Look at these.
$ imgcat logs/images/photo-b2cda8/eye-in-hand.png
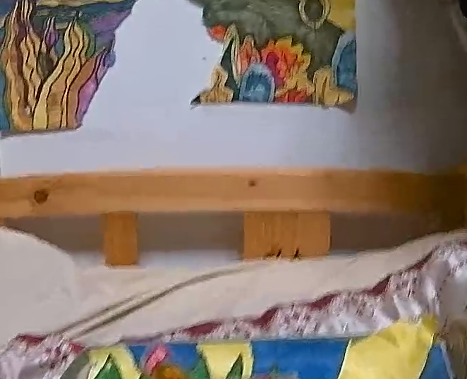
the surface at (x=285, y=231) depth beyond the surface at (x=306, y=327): 6.4 inches
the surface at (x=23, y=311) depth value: 22.8 inches
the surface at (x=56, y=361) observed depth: 20.3 inches
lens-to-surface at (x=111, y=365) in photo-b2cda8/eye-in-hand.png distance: 20.1 inches
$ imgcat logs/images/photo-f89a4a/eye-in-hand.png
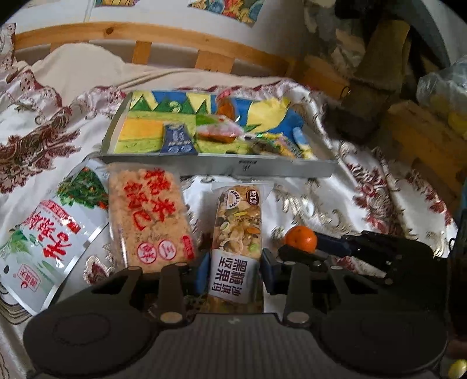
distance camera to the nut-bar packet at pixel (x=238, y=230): 6.0 inches
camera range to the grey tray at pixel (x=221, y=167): 10.5 inches
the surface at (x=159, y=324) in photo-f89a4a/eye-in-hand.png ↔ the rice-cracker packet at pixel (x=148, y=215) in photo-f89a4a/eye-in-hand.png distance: 4.6 inches
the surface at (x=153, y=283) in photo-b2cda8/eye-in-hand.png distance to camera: 24.7 inches
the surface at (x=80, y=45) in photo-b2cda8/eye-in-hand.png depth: 28.4 inches
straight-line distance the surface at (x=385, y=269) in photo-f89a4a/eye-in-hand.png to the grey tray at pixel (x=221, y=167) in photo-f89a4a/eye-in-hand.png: 8.5 inches
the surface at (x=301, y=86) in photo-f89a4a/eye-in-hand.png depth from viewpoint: 19.5 inches
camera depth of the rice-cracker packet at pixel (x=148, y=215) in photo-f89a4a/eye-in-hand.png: 6.3 inches
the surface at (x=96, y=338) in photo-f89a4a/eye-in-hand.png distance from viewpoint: 1.6 inches
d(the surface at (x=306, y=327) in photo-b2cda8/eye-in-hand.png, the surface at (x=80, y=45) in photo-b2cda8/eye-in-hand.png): 19.4 inches
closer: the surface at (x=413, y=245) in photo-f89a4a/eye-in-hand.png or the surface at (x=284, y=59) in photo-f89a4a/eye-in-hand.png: the surface at (x=413, y=245) in photo-f89a4a/eye-in-hand.png
